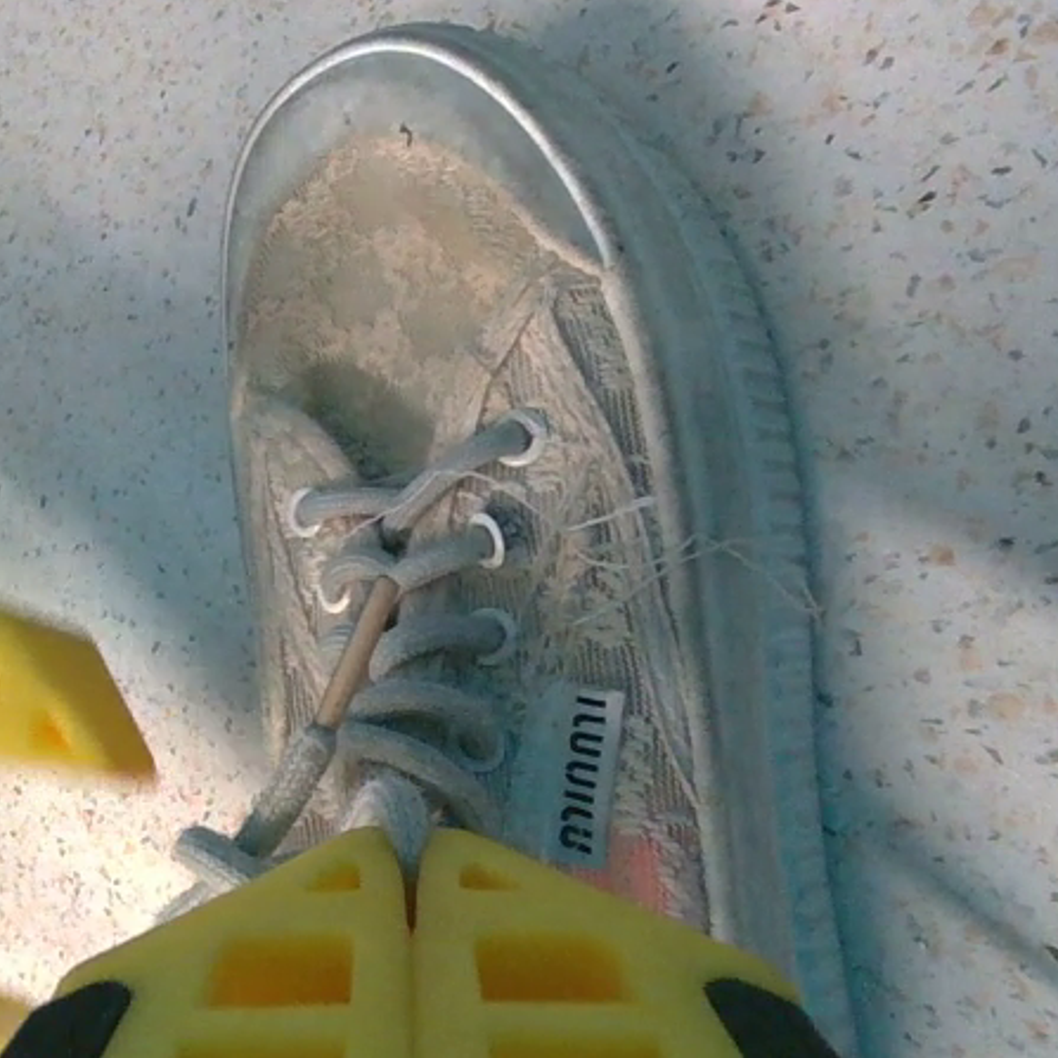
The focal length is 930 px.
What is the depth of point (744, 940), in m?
0.13
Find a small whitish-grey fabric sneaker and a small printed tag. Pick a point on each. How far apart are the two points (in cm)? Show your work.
Small whitish-grey fabric sneaker: at (510, 403), depth ≈ 14.5 cm
Small printed tag: at (569, 746), depth ≈ 13.1 cm
Offset in the image plane ≈ 5.1 cm
Depth offset = 14.5 - 13.1 = 1.4 cm
Total distance = sqrt(offset in the image plane^2 + depth offset^2) = sqrt(5.1^2 + 1.4^2) = 5.3 cm
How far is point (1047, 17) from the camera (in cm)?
14.4
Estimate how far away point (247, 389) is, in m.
0.18
